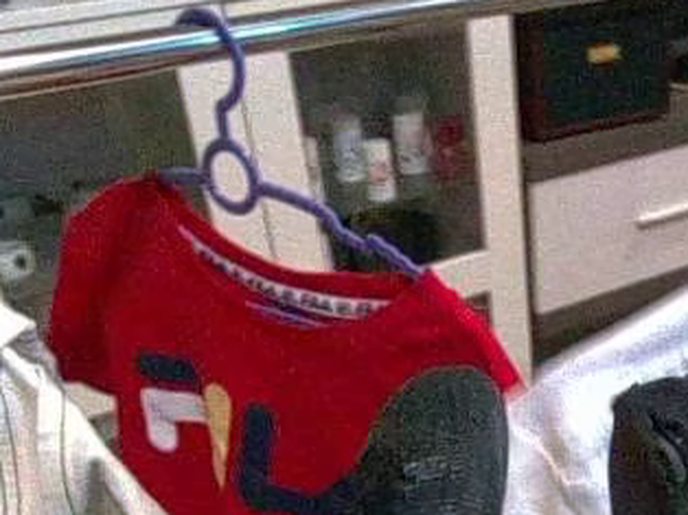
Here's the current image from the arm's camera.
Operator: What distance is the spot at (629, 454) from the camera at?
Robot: Approximately 8.2 cm
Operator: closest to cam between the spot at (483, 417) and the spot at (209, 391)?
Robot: The spot at (483, 417)
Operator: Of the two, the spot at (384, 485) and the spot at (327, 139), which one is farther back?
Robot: The spot at (327, 139)
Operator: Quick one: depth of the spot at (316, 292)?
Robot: Approximately 50.4 cm
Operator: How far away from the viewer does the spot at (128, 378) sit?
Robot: Approximately 61.1 cm
